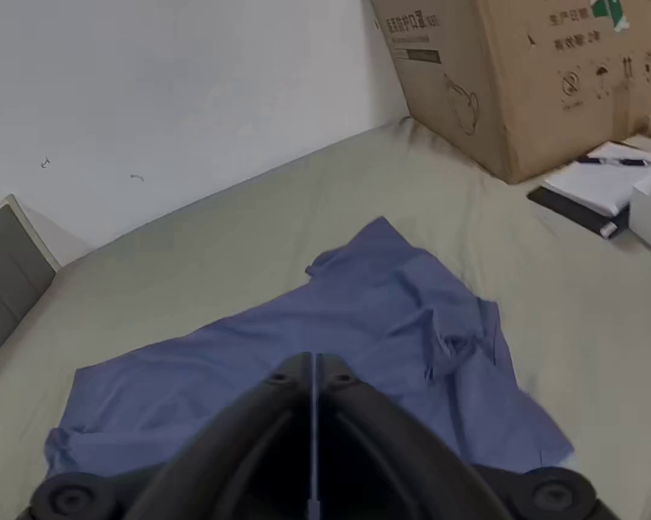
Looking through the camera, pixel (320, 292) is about 46.5 cm away.
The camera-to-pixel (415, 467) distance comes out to 6.0 cm.
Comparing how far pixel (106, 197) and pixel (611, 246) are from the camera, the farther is pixel (106, 197).
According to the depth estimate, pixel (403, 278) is 41.9 cm from the camera.
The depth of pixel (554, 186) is 44.8 cm.
